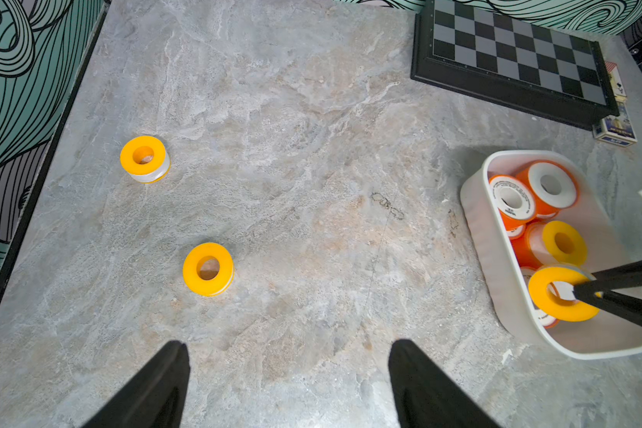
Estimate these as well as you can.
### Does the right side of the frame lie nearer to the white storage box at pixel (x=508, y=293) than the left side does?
yes

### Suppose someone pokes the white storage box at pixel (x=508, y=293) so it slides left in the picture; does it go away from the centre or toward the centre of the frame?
toward the centre

